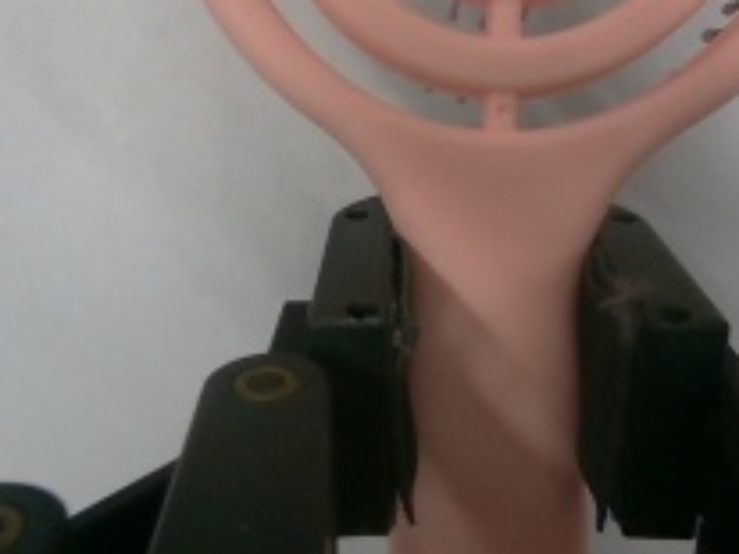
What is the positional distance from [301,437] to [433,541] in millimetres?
32

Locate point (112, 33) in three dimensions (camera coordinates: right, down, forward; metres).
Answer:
(-0.047, -0.045, 0.141)

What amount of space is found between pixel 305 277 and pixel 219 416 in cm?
7.3

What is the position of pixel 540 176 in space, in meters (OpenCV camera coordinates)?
(0.018, -0.011, 0.082)

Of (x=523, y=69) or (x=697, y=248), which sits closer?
(x=523, y=69)

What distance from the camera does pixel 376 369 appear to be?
7.5cm

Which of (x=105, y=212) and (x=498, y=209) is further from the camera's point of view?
(x=105, y=212)

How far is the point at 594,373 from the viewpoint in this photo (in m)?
0.083

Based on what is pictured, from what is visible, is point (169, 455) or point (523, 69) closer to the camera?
point (523, 69)

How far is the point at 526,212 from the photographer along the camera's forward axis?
8.3 cm

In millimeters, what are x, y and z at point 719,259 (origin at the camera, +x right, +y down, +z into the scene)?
(63, -3, 138)

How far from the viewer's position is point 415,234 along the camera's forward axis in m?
0.086

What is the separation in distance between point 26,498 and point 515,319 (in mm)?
50

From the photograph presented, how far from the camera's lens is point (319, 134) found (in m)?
0.140

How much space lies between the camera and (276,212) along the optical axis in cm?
14.0

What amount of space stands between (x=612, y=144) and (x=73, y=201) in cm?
9.9

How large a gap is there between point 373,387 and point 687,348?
0.030 meters

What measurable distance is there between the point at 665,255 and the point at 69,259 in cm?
10.3

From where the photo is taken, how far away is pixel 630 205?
0.454ft

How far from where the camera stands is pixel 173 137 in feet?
0.462

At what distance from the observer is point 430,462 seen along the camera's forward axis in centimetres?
8.8
